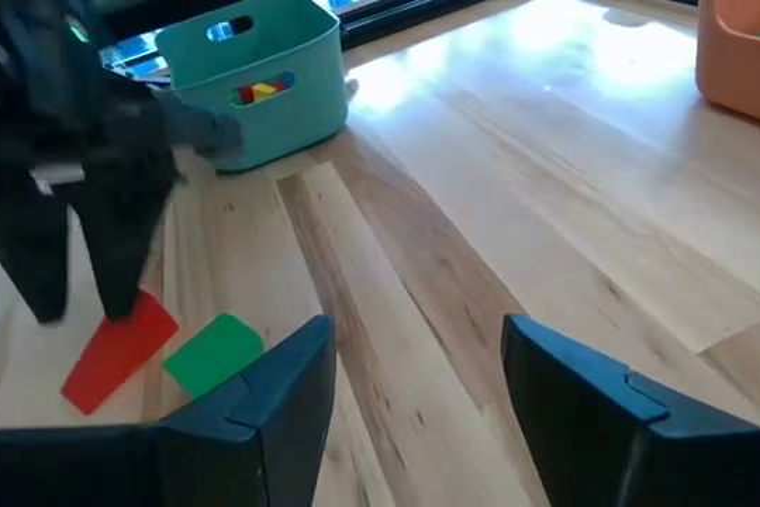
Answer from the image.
- In standard image coordinates, is the x value of the green block at column 224, row 347 less than half the image width?
- Yes.
- To nudge the red block at column 127, row 340 with the gripper, which way should the gripper head, left or right, from the camera's view?
- Left.
